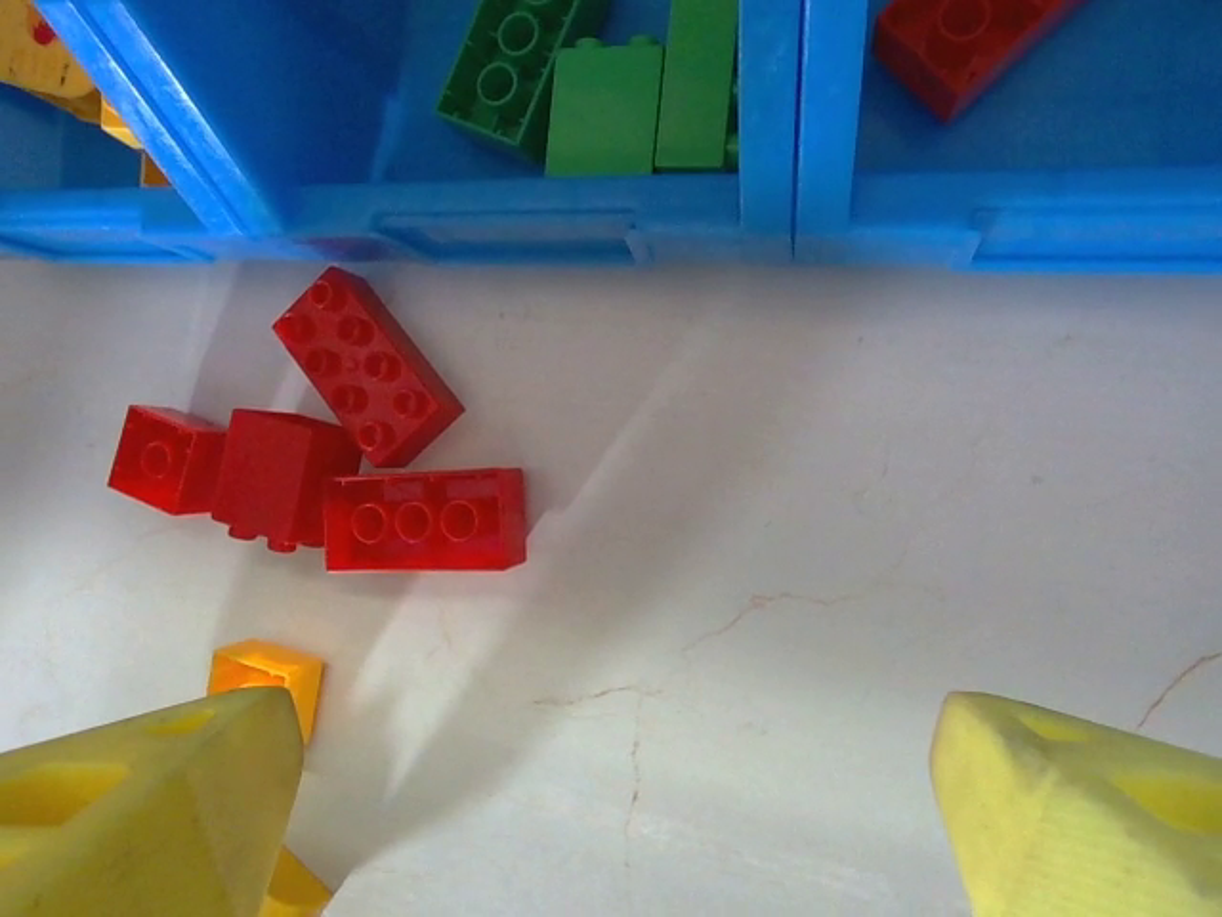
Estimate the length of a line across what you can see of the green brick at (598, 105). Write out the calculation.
Physical size ≈ 3.1 cm
Edges: (552, 101), (656, 111)
Apparent size = √((656 - 552)² + (111 - 101)²) = 104 px
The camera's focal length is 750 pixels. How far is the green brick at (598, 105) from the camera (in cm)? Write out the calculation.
Distance = focal length × physical size / apparent size = 750 × 3.1 / 104 = 22.4 cm
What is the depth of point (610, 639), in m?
0.24
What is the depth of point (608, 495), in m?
0.25
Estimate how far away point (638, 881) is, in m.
0.24
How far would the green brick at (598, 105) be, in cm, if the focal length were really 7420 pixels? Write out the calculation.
Distance = focal length × physical size / apparent size = 7420 × 3.1 / 104 = 221.2 cm
